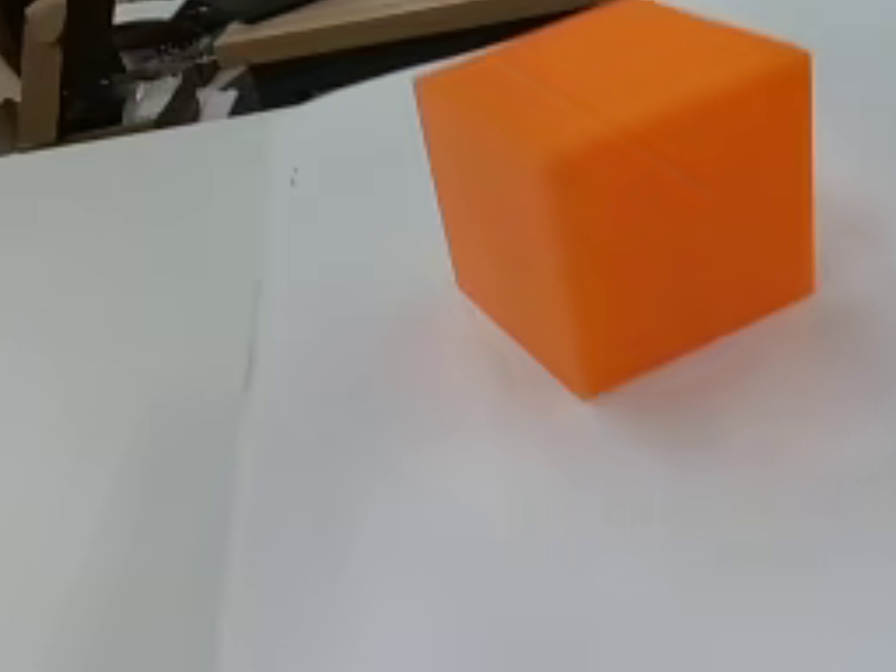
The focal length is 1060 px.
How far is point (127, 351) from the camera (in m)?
0.432
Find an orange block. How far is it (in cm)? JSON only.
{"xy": [621, 155], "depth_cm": 16.6}
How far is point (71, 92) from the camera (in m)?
1.496
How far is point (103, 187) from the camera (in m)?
0.586
